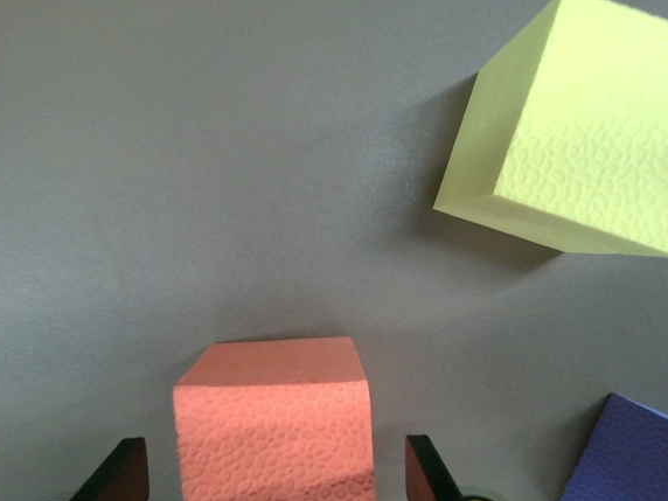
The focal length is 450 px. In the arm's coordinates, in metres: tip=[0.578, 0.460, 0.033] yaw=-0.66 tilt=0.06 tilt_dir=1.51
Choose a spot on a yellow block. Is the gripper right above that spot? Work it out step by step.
Yellow block: pixel (564, 159)
Spot straight below the gripper: (276, 445)
Error right in the picture ≈ 0.087 m
Error up in the picture ≈ 0.095 m
Picture right, in the arm's axes = (cos(yaw), sin(yaw)) = (cos(-0.66), sin(-0.66)) = (0.790, -0.613)
Picture up, in the arm's axes = (-sin(yaw), cos(yaw)) = (0.613, 0.790)
Move = error right * picture right + error up * picture up = 0.087 * (0.790, -0.613) + 0.095 * (0.613, 0.790) = (0.127, 0.022) m
Goal = tip + move = (0.578, 0.460) + (0.127, 0.022) = (0.705, 0.482) m
Distance to move = sqrt(0.127^2 + 0.022^2) = 0.129 m
Lined up (within 0.02 m)? 0.129 >= 0.02, so no
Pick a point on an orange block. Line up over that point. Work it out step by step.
Orange block: pixel (273, 413)
Spot straight below the gripper: (276, 445)
Error right in the picture ≈ 0.003 m
Error up in the picture ≈ 0.021 m
Picture right, in the arm's axes = (cos(yaw), sin(yaw)) = (cos(-0.66), sin(-0.66)) = (0.790, -0.613)
Picture up, in the arm's axes = (-sin(yaw), cos(yaw)) = (0.613, 0.790)
Move = error right * picture right + error up * picture up = 0.003 * (0.790, -0.613) + 0.021 * (0.613, 0.790) = (0.015, 0.015) m
Goal = tip + move = (0.578, 0.460) + (0.015, 0.015) = (0.593, 0.475) m
Distance to move = sqrt(0.015^2 + 0.015^2) = 0.021 m
Already lined up (within 0.02 m)? 0.021 >= 0.02, so no
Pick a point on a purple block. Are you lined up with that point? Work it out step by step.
Purple block: pixel (624, 480)
Spot straight below the gripper: (276, 445)
Error right in the picture ≈ 0.134 m
Error up in the picture ≈ -0.021 m
Picture right, in the arm's axes = (cos(yaw), sin(yaw)) = (cos(-0.66), sin(-0.66)) = (0.790, -0.613)
Picture up, in the arm's axes = (-sin(yaw), cos(yaw)) = (0.613, 0.790)
Move = error right * picture right + error up * picture up = 0.134 * (0.790, -0.613) + (-0.021) * (0.613, 0.790) = (0.093, -0.099) m
Goal = tip + move = (0.578, 0.460) + (0.093, -0.099) = (0.671, 0.361) m
Distance to move = sqrt(0.093^2 + (-0.099)^2) = 0.136 m
Lined up (within 0.02 m)? 0.136 >= 0.02, so no
